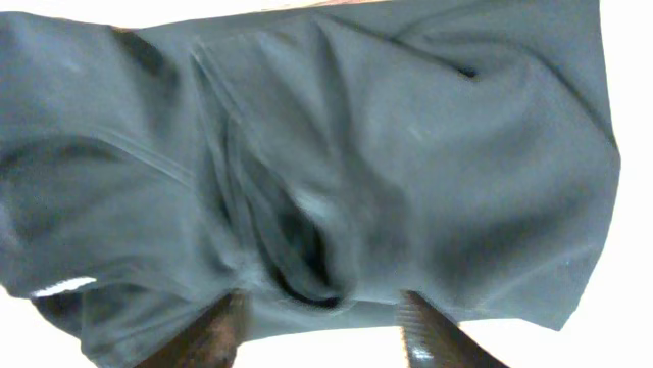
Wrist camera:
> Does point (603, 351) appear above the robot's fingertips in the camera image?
No.
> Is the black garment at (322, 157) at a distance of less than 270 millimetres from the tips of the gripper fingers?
Yes.
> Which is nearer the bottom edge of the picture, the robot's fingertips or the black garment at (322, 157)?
The robot's fingertips.
